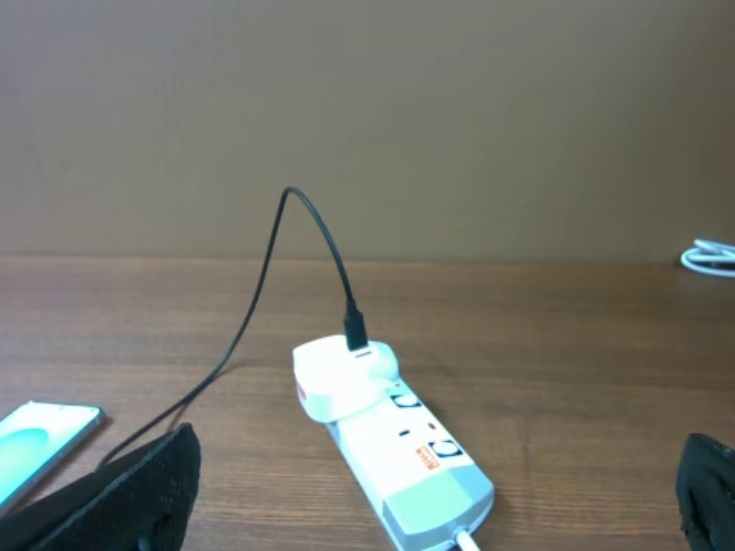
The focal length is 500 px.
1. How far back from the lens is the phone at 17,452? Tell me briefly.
Approximately 33.0 cm.
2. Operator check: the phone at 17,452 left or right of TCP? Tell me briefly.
From what I can see, left.
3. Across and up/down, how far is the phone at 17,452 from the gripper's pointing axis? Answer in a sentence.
Go 28.4 cm to the left and 17.5 cm down.
